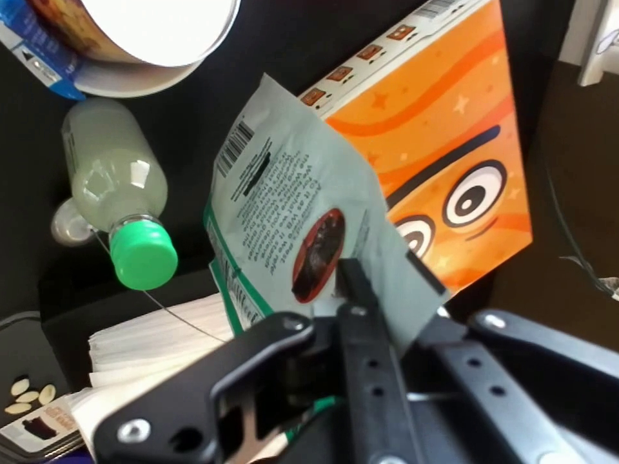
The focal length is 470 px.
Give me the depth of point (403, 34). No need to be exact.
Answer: The camera is 35 cm from point (403, 34).
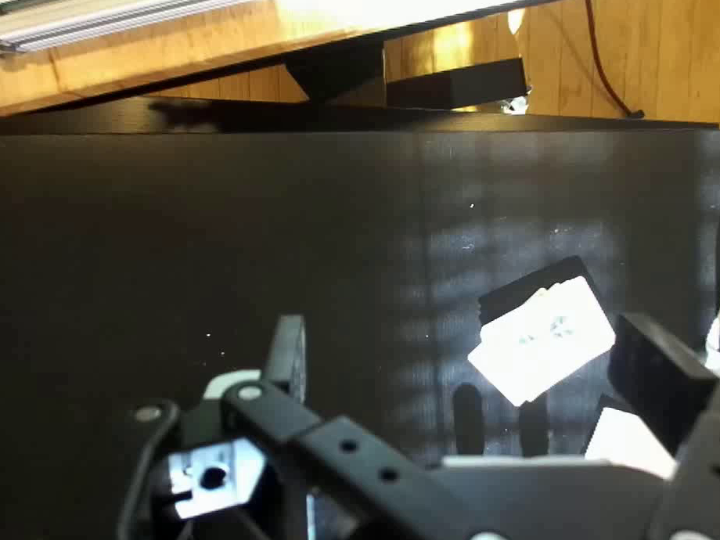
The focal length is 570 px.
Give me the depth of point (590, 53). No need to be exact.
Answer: The camera is 113 cm from point (590, 53).
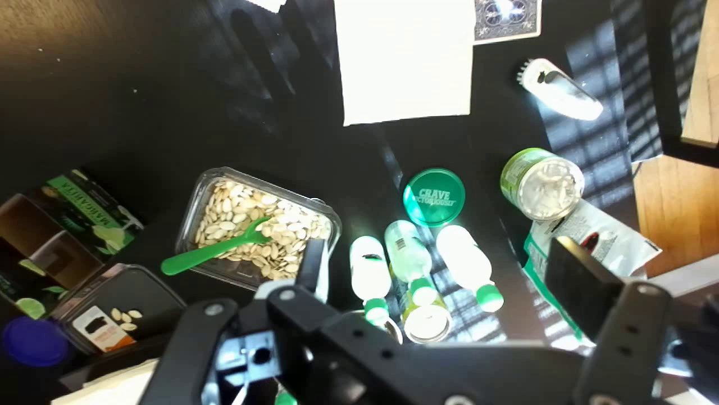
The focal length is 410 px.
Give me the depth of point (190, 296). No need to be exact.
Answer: The camera is 61 cm from point (190, 296).
